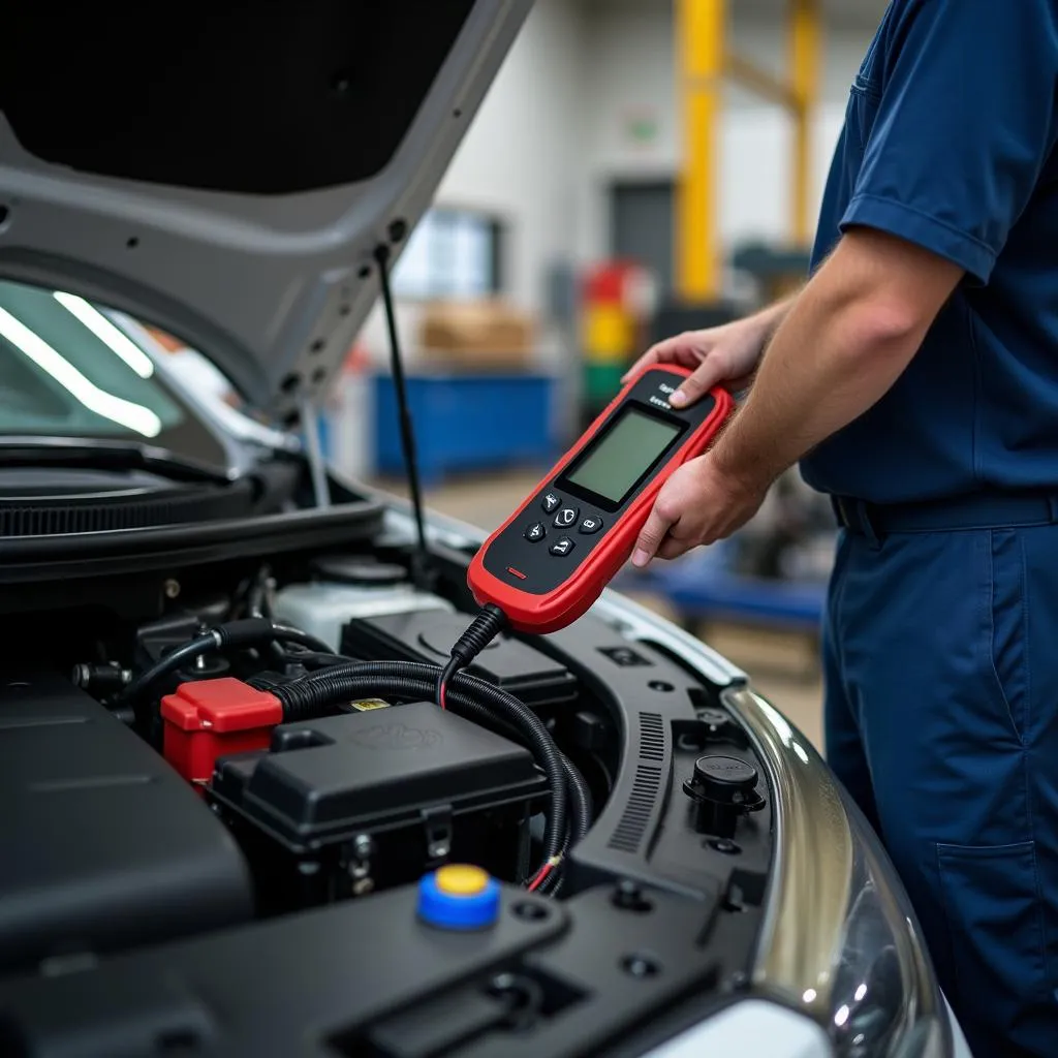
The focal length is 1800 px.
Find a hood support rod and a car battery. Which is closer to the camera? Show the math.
Hood support rod: pixel (406, 427), depth ≈ 185.0 cm
Car battery: pixel (377, 801), depth ≈ 124.6 cm
Depths: 124.6 < 185.0
Closer to the camera: car battery
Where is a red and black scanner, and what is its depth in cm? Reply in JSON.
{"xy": [593, 503], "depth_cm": 160.9}
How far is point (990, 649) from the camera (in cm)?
146.6
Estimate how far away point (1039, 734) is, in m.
1.461
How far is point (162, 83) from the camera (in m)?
1.602
